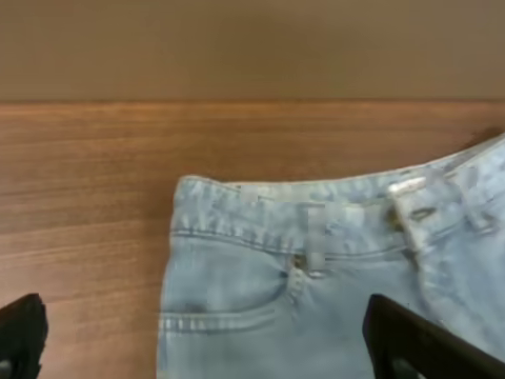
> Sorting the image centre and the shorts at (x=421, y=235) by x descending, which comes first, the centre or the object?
the object
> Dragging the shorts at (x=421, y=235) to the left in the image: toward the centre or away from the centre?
toward the centre
